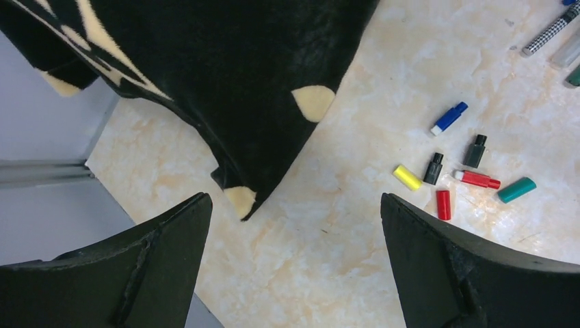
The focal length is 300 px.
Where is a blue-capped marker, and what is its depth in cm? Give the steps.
Position in the image: (452, 115)
Endpoints: (432, 133), (465, 103)
Size in pixels = √((465 - 432)² + (133 - 103)²) = 45 px
Actual size ≈ 4.2 cm
Distance = focal length · actual size / size in pixels = 300 · 4.2 / 45 = 28.0 cm
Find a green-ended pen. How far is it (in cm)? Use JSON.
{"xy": [524, 184], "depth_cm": 27.8}
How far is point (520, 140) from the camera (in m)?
0.285
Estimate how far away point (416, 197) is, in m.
0.321
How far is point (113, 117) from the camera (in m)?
0.482
